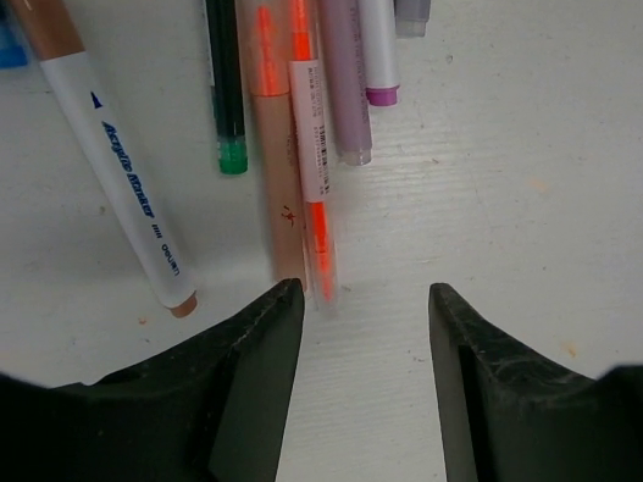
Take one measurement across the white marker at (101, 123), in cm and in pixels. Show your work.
Actual span: about 1.3 cm
Endpoints: (76, 137), (116, 116)
Apparent span = sqrt((116 - 76)^2 + (137 - 116)^2) = 45 px
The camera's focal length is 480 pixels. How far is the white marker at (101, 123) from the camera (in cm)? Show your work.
Distance = focal length * actual span / apparent span = 480 * 1.3 / 45 = 13.9 cm
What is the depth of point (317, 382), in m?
0.22
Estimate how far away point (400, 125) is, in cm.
17.9
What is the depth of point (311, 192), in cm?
17.1
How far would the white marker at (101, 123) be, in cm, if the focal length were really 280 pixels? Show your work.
Distance = focal length * actual span / apparent span = 280 * 1.3 / 45 = 8.1 cm
